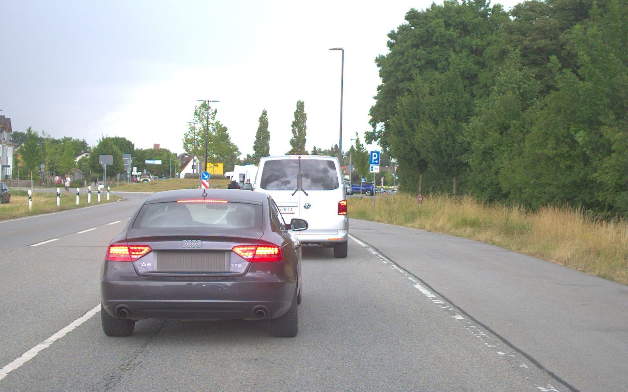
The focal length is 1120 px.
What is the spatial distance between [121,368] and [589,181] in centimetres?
2689

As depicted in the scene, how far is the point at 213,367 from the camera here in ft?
29.5

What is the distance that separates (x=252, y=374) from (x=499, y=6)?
6933 cm

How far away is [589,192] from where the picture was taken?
34.6m

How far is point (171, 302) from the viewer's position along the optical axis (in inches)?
375

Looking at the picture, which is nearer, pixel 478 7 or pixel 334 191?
pixel 334 191

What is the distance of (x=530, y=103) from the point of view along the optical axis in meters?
48.9

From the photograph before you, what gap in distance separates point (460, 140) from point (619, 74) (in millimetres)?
20084

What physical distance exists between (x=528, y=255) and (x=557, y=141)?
11572 mm

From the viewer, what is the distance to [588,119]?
35.2 m

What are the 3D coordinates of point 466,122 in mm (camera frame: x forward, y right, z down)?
(54671, 7547, -3378)

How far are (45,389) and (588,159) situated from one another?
29062mm

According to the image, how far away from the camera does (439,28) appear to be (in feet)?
248

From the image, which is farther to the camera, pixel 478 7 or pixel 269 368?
pixel 478 7

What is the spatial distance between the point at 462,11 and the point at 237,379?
2721 inches

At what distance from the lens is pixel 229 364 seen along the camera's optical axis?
9103 mm

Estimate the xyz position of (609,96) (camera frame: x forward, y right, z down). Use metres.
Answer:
(33.63, 8.94, -2.84)

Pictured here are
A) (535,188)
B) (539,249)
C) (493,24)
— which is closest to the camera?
(539,249)

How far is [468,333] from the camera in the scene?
36.7 ft

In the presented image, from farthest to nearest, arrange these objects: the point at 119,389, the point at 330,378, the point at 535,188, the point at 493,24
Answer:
1. the point at 493,24
2. the point at 535,188
3. the point at 330,378
4. the point at 119,389

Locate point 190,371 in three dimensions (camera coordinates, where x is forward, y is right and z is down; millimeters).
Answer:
(8792, -953, 1404)

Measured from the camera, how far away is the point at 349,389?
26.8 ft

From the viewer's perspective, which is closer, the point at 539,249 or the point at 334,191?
the point at 334,191
